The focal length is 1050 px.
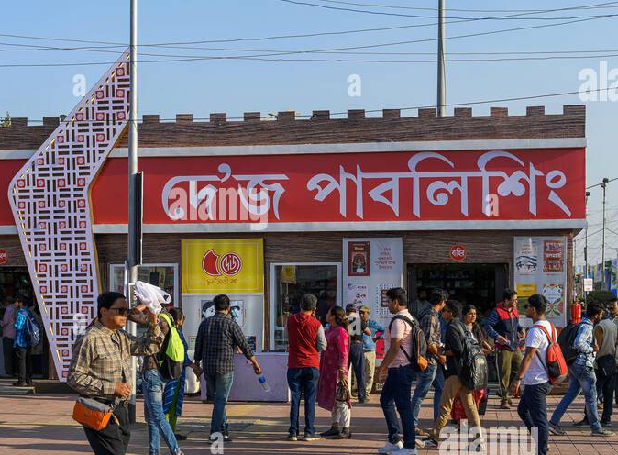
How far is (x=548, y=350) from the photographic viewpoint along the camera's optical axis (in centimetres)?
1202

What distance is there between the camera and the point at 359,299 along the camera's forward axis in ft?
66.7

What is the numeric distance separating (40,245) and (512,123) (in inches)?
371

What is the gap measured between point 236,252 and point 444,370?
27.0 feet

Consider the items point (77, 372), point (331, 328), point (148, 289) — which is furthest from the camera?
point (331, 328)

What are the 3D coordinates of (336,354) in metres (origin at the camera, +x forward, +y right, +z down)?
(13.64, 0.35, 1.64)

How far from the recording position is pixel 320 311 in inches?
773

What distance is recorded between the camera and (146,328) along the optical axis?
1073 cm

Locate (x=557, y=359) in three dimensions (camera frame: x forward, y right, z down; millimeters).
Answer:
(12071, 2785, 1482)

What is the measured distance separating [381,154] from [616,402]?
6.28 meters

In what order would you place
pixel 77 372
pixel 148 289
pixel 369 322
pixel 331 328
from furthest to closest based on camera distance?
pixel 369 322, pixel 331 328, pixel 148 289, pixel 77 372

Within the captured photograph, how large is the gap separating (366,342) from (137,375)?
4903 mm

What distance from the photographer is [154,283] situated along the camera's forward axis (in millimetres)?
20964

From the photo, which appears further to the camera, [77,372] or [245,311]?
[245,311]

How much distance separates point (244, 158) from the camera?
20670mm

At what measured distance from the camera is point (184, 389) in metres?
12.7

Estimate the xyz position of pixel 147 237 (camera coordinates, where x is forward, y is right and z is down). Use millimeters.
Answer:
(20861, -3239, 192)

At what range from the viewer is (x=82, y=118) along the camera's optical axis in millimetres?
20409

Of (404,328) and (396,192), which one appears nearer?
(404,328)

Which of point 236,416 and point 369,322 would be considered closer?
point 236,416

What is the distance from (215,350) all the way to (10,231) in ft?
32.1

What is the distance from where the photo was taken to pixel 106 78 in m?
20.2

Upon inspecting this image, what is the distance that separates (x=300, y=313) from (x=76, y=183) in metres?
8.69
